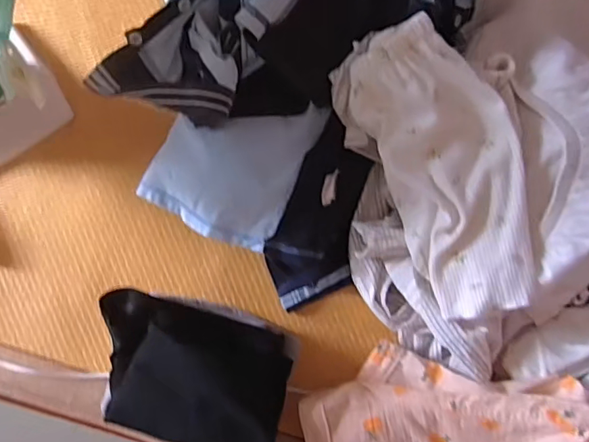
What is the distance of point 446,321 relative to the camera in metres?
0.545

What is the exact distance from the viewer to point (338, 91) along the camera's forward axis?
0.544m

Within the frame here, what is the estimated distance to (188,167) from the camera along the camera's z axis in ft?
1.910

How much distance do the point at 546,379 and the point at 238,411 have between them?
0.365 metres

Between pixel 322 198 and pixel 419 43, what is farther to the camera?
pixel 322 198

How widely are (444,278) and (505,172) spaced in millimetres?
121

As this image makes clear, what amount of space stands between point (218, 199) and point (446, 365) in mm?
346

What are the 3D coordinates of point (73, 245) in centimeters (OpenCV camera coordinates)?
(-28.3, 3.3, 61.4)

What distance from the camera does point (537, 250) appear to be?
0.518 metres

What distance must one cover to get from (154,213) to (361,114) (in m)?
0.290

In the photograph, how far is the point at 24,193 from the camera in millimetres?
619

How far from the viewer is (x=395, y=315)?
604 mm

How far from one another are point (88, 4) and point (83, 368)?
462 millimetres

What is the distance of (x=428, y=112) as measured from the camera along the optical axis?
49.6 cm

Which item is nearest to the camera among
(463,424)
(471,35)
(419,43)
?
(419,43)

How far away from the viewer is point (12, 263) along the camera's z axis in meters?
0.605

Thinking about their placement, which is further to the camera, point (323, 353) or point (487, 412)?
point (323, 353)

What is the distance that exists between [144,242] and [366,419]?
352mm

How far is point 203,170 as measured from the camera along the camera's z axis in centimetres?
57.8

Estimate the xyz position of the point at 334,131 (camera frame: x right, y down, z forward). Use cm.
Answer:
(4.4, -9.5, 56.7)

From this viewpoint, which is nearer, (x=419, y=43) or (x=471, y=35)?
(x=419, y=43)

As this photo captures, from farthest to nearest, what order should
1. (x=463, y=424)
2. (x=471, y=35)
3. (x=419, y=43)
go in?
1. (x=471, y=35)
2. (x=463, y=424)
3. (x=419, y=43)

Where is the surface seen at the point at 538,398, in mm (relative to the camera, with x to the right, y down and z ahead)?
(271, 200, 538)
